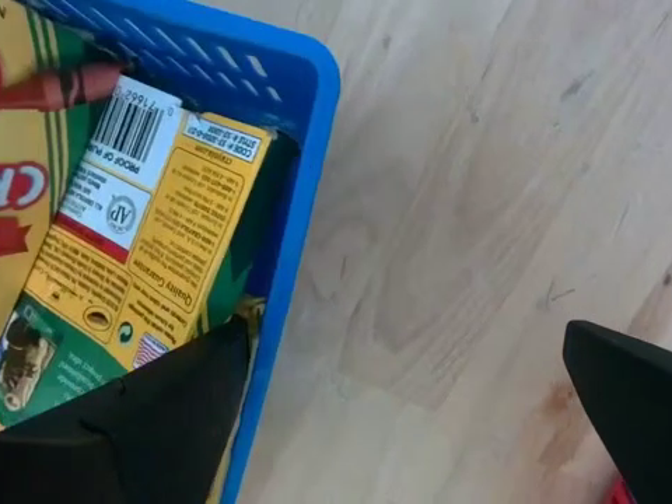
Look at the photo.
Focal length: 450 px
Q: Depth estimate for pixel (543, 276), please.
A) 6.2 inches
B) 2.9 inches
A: A
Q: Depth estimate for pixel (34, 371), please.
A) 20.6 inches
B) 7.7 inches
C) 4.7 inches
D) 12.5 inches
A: C
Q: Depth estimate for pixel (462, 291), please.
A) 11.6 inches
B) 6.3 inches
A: B
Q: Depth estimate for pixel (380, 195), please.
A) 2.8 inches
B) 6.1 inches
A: B
